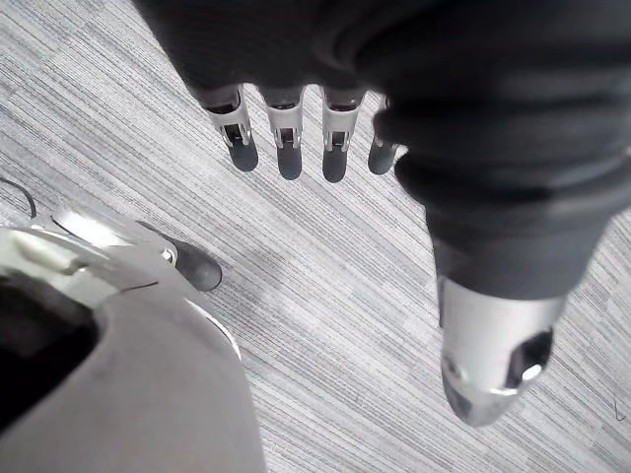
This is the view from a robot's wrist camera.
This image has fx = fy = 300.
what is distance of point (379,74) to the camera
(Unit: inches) 2.5 in
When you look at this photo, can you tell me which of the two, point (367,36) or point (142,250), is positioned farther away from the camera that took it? Point (142,250)
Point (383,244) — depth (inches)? 25.0 in
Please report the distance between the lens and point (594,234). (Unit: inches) 2.5 in
